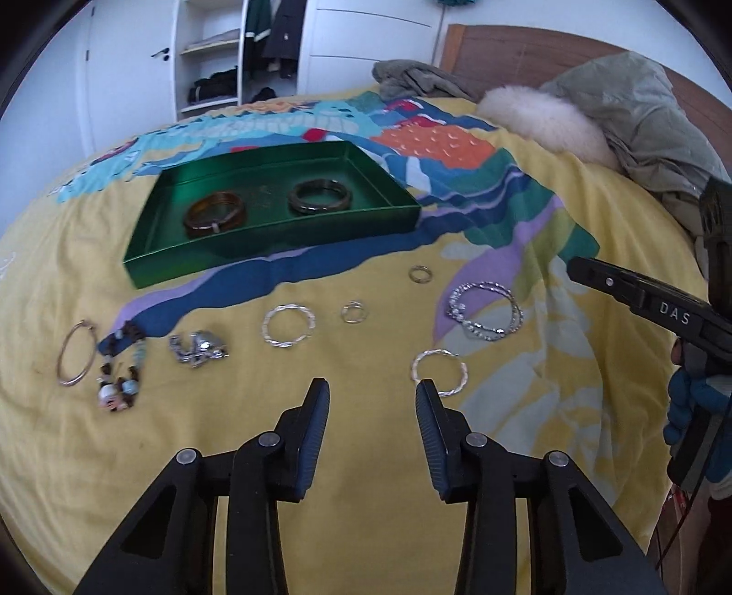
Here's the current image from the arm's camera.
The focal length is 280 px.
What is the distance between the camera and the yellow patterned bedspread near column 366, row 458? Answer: 14.7 cm.
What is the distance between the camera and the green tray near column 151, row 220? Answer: 24.7 cm.
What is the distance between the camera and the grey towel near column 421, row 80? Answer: 61.3 cm.
